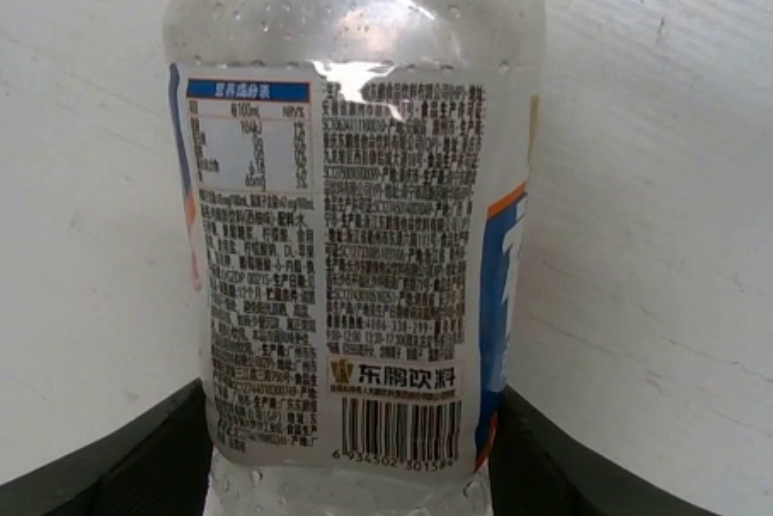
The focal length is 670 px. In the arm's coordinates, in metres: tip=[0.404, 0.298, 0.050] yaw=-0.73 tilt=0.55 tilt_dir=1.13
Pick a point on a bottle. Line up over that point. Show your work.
Bottle: pixel (355, 43)
Spot straight below the gripper: (352, 396)
Offset right in the image ~ 0.008 m
Offset up in the image ~ 0.073 m
Image right, in the arm's axes = (cos(yaw), sin(yaw)) = (cos(-0.73), sin(-0.73)) = (0.745, -0.667)
Image up, in the arm's axes = (-sin(yaw), cos(yaw)) = (0.667, 0.745)
Move = offset right * image right + offset up * image up = 0.008 * (0.745, -0.667) + 0.073 * (0.667, 0.745) = (0.055, 0.049) m
Target = tip + move = (0.404, 0.298) + (0.055, 0.049) = (0.459, 0.347) m
Length of the move = sqrt(0.055**2 + 0.049**2) = 0.074 m
Already lined up (within 0.02 m)? 0.074 >= 0.02, so no
